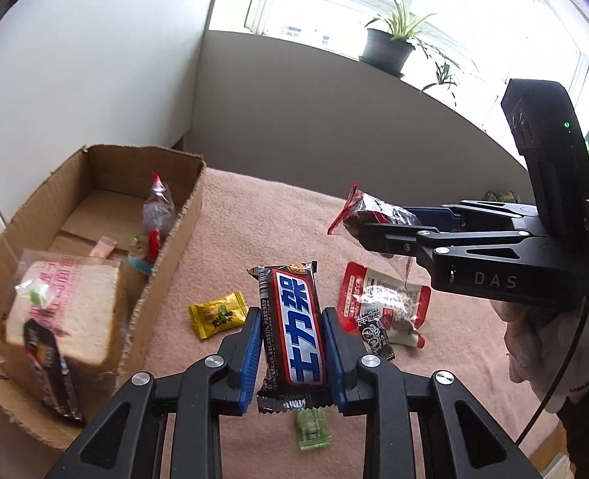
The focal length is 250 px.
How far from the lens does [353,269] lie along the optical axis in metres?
0.247

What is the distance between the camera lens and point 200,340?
166 millimetres

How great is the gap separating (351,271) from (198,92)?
2.149 ft

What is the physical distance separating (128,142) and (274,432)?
0.482 m

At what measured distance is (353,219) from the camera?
0.133m

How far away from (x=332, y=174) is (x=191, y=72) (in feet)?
1.737

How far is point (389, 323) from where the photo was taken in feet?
0.696

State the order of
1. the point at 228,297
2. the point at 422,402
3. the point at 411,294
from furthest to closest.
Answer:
the point at 411,294
the point at 228,297
the point at 422,402

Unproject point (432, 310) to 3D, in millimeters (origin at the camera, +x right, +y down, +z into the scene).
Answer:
(162, 81, 250)

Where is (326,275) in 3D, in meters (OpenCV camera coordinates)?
(0.032, 0.035, 0.244)

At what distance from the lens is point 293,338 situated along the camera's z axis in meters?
0.102

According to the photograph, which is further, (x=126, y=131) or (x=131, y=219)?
(x=126, y=131)

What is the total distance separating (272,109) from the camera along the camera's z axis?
629mm

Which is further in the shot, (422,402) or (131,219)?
(131,219)

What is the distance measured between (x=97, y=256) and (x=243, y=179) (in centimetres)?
20.0

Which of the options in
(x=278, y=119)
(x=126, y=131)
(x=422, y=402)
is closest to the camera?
(x=422, y=402)

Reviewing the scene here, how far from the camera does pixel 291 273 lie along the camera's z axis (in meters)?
0.120

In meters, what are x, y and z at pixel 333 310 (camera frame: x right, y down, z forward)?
(0.019, 0.033, 0.113)

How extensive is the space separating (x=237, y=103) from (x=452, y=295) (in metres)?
0.680

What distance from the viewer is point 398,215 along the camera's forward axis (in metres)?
0.134

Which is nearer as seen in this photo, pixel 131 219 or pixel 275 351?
pixel 275 351

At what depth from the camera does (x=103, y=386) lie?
10.9 cm

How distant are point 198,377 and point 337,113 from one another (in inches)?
27.96
